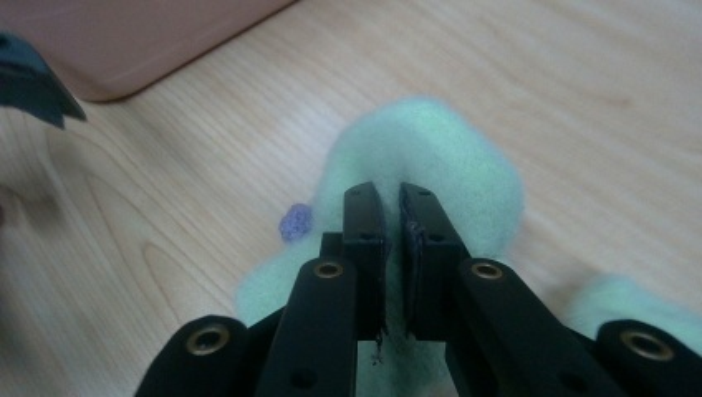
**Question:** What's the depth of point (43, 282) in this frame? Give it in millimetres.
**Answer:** 146 mm

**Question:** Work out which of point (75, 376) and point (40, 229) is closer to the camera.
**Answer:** point (75, 376)

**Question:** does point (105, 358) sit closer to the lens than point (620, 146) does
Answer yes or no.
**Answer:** yes

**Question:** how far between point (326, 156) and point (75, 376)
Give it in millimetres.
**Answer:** 132 mm

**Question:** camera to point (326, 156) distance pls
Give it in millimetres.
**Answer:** 176 mm

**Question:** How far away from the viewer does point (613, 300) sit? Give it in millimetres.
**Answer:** 146 mm

